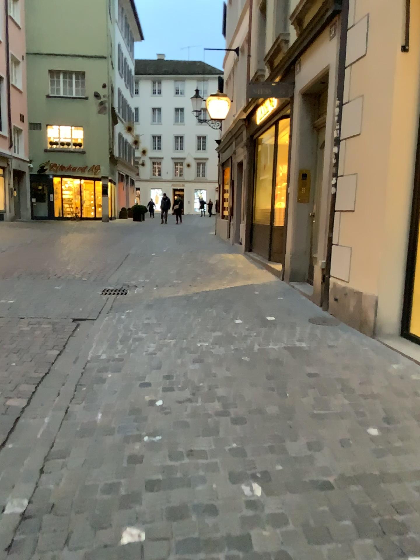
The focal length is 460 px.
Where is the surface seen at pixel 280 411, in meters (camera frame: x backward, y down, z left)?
(-2.81, 0.83, -0.43)

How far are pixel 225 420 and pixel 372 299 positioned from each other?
89.2 inches

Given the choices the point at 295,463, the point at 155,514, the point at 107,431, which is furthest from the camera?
the point at 107,431

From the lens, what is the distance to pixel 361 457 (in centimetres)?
230

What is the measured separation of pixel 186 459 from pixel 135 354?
165 cm

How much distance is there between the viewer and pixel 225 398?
9.84ft

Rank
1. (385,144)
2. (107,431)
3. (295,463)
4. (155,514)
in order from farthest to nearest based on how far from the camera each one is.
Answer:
(385,144), (107,431), (295,463), (155,514)

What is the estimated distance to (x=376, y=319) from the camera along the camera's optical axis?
14.2 feet

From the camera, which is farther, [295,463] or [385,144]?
[385,144]

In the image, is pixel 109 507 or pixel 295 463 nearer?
pixel 109 507

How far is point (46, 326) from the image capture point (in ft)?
14.9

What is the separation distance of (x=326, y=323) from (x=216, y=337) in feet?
4.11

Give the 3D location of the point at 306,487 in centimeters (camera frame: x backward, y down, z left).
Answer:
(-205, 95, -43)

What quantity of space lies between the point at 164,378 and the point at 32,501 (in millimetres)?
1451

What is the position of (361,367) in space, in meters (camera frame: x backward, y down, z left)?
(-3.54, 0.72, -1.16)

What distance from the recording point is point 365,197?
4.46 m

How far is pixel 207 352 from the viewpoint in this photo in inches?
154

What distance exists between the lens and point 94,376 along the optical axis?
3342mm

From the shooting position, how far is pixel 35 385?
317 centimetres

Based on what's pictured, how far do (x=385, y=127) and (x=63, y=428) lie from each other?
349cm

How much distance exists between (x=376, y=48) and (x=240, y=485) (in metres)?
4.02

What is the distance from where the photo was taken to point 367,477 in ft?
7.02

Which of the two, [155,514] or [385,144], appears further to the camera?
[385,144]
